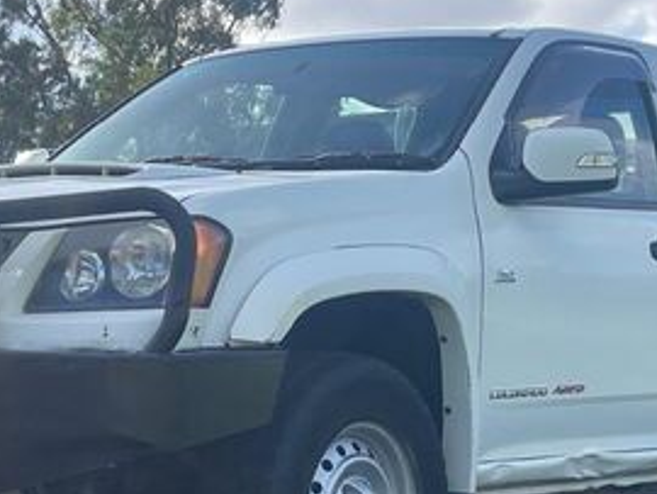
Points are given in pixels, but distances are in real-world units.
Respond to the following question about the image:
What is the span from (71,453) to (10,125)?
3389cm

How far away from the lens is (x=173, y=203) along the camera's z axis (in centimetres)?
448

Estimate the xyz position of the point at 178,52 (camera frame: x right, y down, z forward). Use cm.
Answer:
(-313, -407, 3733)

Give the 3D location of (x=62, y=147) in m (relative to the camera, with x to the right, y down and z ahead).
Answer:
(-1.03, -0.38, 6.87)

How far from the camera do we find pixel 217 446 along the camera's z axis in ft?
16.0

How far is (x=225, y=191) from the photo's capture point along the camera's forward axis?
485cm

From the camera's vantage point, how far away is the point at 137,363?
4415mm

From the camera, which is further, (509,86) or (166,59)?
(166,59)

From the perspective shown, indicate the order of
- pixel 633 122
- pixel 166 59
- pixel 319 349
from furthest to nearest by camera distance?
pixel 166 59 → pixel 633 122 → pixel 319 349

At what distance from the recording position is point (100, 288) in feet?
15.4

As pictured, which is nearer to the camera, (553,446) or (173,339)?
(173,339)

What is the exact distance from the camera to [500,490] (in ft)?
18.8

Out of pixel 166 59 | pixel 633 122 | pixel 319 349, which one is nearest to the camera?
pixel 319 349

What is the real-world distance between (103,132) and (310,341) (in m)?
1.68

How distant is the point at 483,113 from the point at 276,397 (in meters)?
1.50

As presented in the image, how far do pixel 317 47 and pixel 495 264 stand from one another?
1.33m

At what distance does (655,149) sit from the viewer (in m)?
6.64

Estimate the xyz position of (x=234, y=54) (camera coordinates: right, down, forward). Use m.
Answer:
(-0.36, -0.73, 6.81)

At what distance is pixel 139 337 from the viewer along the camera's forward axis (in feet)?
14.9

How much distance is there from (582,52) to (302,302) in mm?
2071

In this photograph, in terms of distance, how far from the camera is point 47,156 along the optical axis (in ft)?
21.8

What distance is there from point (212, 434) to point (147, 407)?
0.22m

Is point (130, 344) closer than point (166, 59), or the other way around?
point (130, 344)
